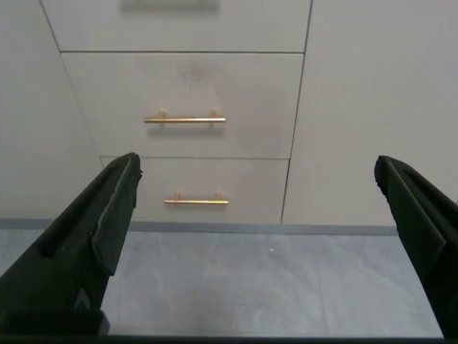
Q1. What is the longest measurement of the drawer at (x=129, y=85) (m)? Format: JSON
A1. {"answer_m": 0.405}

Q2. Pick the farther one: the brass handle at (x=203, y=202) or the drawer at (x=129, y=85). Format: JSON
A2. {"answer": "brass handle"}

